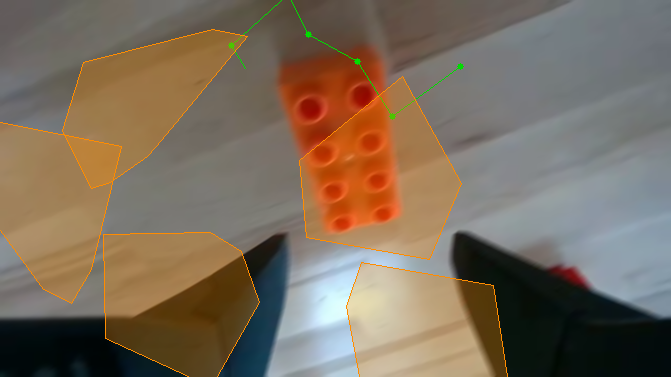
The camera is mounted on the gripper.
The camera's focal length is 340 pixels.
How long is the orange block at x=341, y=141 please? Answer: Around 6.4 cm
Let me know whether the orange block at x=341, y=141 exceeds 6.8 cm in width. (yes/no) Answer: No
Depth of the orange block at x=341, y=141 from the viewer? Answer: Around 11.3 cm
